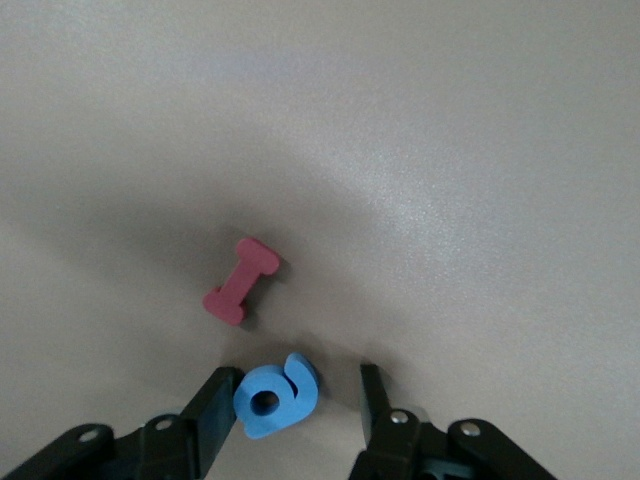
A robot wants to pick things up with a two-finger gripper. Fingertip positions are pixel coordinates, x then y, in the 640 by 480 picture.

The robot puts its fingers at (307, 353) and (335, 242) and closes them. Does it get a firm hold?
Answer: No

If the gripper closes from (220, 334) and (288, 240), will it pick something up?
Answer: Yes

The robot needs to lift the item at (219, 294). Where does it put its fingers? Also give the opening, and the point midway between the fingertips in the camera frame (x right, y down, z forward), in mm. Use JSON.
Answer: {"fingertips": [[232, 334], [260, 222]], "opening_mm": 45, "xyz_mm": [-29, 14, 148]}

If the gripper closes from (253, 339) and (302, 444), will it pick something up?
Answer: Yes

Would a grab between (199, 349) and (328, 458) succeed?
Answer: Yes

